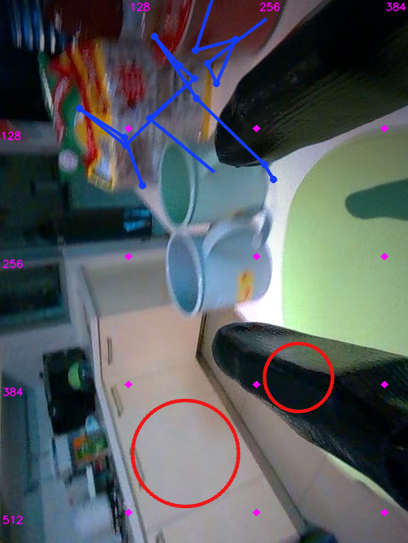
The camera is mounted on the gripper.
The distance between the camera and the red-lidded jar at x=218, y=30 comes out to 267 mm.
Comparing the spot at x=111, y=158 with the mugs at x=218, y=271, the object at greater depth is the spot at x=111, y=158.
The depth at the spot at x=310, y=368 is 62 mm.
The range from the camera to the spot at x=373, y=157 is 205 mm.
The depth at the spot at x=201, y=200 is 292 mm.
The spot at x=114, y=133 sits 361 mm from the camera.
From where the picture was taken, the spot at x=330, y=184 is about 237 mm away.
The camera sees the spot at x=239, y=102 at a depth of 76 mm.
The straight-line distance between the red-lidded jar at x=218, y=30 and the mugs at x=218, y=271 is 190 mm.
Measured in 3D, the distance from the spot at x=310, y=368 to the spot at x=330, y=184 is 203 mm.
